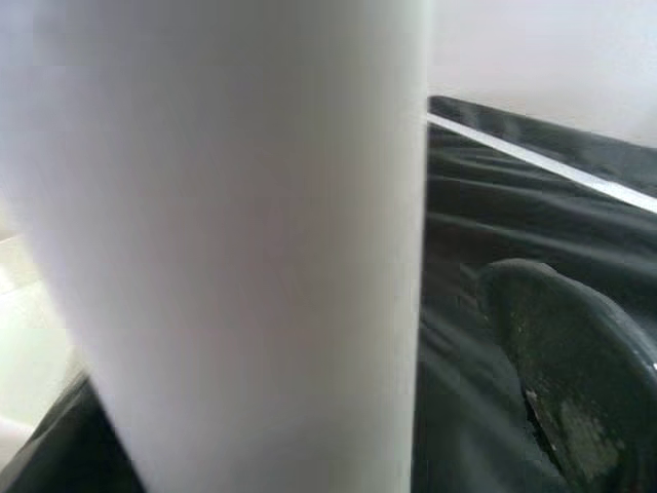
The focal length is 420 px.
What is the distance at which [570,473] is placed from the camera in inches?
2.59

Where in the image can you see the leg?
(237,236)

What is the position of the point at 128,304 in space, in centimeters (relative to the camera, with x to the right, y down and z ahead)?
(-2.6, 0.8, 5.3)

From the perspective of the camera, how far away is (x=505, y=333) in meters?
0.087

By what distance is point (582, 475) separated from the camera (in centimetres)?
6.3

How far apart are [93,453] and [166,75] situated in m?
0.052

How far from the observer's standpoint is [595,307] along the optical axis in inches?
2.53

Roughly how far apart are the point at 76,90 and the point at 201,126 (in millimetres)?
15

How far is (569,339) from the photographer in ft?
0.223

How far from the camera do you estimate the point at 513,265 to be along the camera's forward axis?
8.1 cm

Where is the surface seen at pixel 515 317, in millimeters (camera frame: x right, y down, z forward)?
(36, 15, 79)

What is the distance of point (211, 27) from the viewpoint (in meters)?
0.048

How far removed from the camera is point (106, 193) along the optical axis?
5.0 centimetres
